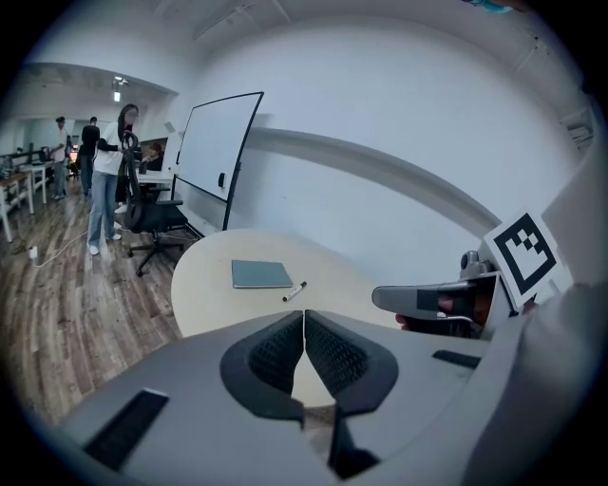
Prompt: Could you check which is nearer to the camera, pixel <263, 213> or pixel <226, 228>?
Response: pixel <226, 228>

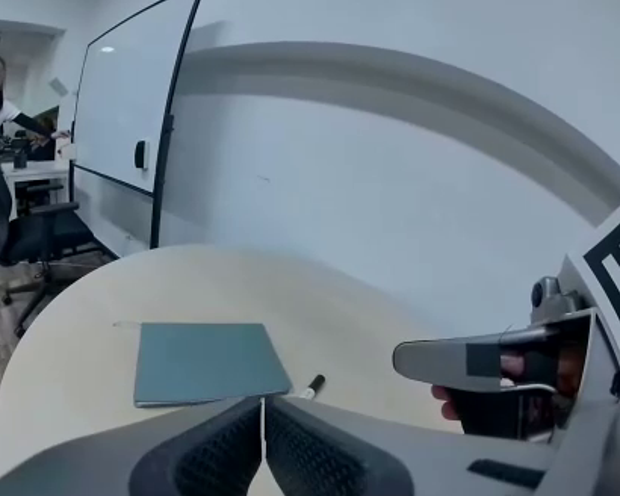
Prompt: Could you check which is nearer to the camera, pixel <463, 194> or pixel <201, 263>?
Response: pixel <201, 263>

